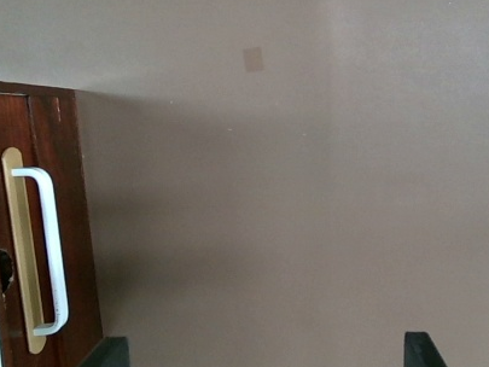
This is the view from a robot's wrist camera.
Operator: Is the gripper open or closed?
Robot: It is open.
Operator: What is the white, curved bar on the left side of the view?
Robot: It is a handle.
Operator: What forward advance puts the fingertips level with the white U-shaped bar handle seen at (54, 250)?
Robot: 28.7 centimeters
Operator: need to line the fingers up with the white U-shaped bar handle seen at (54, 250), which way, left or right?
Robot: left
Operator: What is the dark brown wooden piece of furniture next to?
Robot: It is next to a plain grayish-beige surface that looks like a wall.
